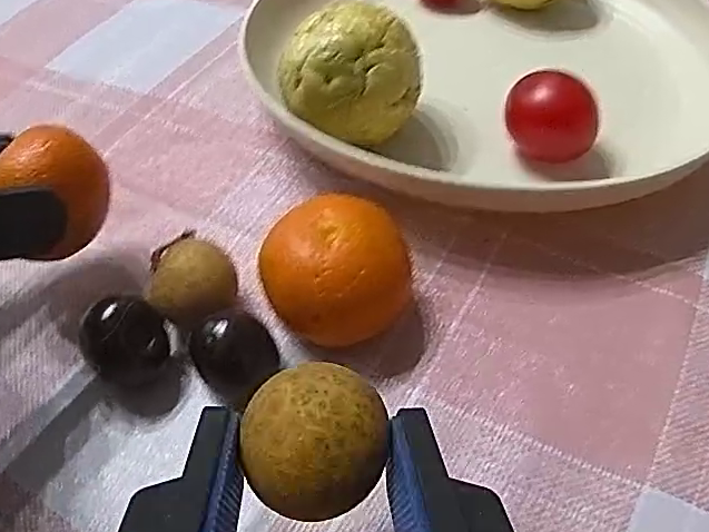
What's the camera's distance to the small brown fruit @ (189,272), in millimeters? 175 millimeters
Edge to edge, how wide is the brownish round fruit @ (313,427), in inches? 1.0 inches
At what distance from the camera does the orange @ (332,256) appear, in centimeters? 16.4 centimeters
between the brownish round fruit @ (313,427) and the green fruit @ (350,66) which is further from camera the green fruit
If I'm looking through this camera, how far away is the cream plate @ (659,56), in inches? 9.6 inches
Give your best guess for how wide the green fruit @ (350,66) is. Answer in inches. 1.7 inches
